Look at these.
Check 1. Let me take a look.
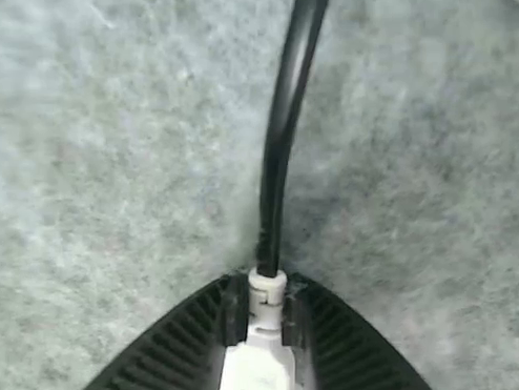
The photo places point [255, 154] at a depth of 12.4 centimetres.
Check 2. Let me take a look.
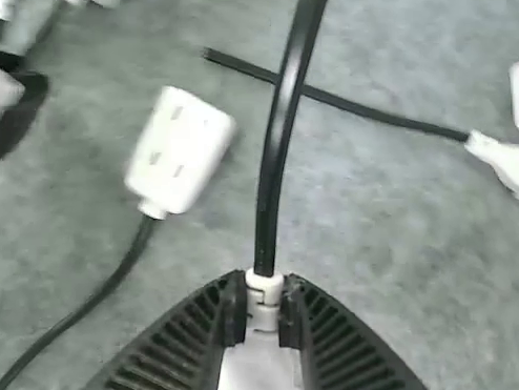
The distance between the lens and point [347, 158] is 23.5 centimetres.
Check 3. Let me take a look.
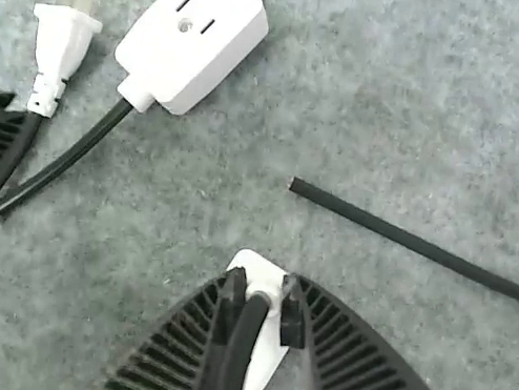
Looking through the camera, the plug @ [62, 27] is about 19.0 centimetres away.
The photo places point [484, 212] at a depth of 17.5 centimetres.
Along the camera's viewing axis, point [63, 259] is 17.6 centimetres out.
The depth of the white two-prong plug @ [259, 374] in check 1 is 13.4 centimetres.
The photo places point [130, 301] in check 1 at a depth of 13.8 centimetres.
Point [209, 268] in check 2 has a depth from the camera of 23.6 centimetres.
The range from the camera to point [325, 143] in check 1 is 11.9 centimetres.
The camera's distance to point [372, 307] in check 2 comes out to 22.6 centimetres.
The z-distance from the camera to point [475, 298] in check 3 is 16.7 centimetres.
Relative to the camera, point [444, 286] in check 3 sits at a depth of 17.0 centimetres.
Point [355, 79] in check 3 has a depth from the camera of 19.6 centimetres.
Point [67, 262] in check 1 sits 13.7 centimetres from the camera.
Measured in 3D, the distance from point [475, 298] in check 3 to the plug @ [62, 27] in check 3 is 18.5 centimetres.
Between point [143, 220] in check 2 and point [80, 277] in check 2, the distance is 4.0 centimetres.
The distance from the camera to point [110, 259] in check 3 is 17.6 centimetres.
